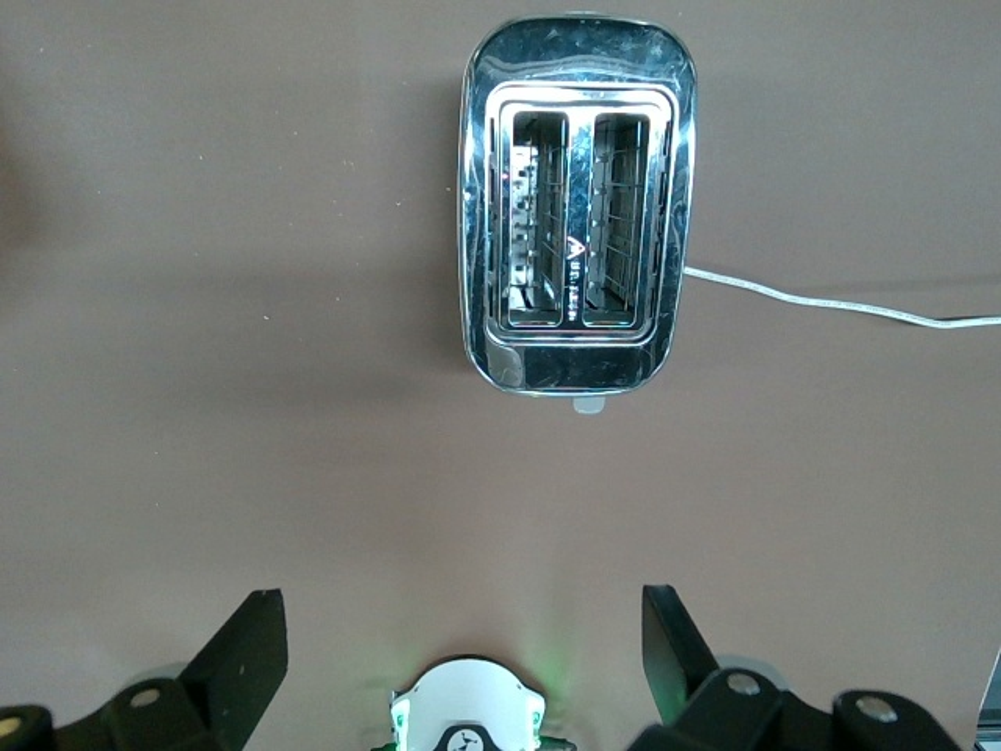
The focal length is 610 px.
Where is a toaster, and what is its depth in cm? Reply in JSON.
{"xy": [576, 204], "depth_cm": 39.9}
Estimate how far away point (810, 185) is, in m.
0.570
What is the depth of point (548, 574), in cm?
69.0
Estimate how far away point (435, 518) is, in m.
0.663
